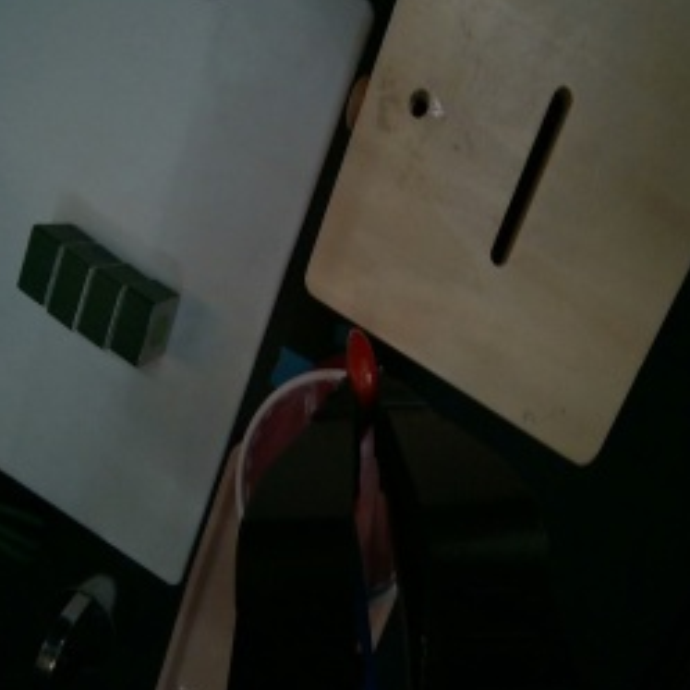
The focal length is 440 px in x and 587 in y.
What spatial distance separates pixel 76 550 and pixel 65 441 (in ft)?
0.236

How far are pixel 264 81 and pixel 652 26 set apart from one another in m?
0.222

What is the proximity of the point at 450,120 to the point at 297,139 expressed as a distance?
0.460 feet

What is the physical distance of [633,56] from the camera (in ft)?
0.599

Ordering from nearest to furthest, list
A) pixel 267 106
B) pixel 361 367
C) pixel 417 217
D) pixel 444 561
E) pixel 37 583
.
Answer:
1. pixel 444 561
2. pixel 361 367
3. pixel 417 217
4. pixel 267 106
5. pixel 37 583

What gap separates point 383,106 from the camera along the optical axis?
194 mm

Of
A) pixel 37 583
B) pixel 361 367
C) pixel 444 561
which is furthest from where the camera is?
pixel 37 583

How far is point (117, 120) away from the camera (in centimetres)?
31.0

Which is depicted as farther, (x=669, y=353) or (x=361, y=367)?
(x=669, y=353)

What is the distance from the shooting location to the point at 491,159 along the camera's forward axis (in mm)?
194

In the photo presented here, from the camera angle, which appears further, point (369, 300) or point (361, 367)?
point (369, 300)

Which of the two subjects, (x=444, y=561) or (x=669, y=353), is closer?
(x=444, y=561)

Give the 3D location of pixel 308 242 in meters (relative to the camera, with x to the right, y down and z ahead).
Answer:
(-0.026, -0.056, 0.316)

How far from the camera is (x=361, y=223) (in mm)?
202

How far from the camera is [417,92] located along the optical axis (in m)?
0.193

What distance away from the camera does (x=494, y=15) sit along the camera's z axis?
184mm

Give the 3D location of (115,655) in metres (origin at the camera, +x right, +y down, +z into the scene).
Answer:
(-0.201, 0.203, 0.377)

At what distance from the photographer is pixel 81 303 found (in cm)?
29.2

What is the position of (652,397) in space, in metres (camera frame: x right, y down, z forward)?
(0.223, 0.029, 0.312)

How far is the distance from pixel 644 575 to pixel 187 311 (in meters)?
0.380

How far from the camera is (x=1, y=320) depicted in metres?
0.339

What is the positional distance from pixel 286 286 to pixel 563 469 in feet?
0.758

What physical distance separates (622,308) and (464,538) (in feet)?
0.558
